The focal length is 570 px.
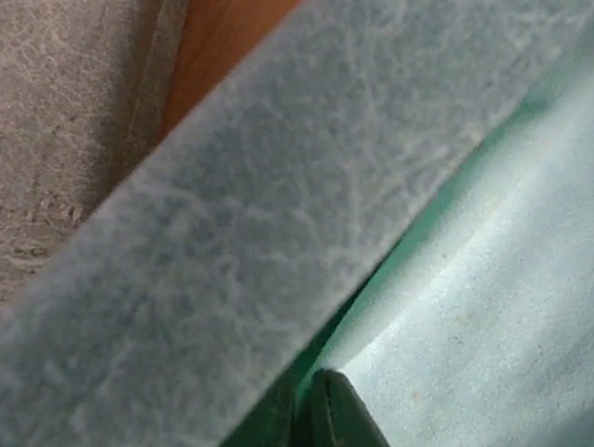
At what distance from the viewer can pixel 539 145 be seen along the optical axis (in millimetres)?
116

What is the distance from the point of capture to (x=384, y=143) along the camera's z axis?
62mm

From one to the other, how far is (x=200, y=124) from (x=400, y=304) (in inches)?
2.46

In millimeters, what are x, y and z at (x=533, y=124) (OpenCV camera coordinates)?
(47, -20, 112)

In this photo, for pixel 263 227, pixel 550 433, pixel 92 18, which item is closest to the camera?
pixel 263 227

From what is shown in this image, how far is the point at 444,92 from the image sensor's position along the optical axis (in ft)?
0.205

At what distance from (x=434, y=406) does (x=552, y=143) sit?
0.058 m

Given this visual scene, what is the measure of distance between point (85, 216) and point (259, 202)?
3.9 centimetres

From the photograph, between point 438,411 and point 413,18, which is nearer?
point 413,18

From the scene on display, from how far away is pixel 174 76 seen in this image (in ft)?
0.412

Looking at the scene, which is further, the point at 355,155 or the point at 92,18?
the point at 92,18

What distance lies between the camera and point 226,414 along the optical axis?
0.059 meters

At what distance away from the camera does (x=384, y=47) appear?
62 millimetres

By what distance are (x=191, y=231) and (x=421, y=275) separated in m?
0.061

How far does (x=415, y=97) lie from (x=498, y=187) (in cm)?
5.8

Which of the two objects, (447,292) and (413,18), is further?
(447,292)

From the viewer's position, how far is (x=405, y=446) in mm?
110

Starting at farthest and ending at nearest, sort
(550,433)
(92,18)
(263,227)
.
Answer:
(550,433), (92,18), (263,227)

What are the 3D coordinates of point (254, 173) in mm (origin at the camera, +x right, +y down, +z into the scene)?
(-4, -5, 60)

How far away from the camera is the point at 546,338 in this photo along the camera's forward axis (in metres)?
0.113

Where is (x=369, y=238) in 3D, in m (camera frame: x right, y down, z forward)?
(0.008, 0.002, 0.061)

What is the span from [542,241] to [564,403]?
1.24 inches

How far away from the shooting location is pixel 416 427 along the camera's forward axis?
0.363ft
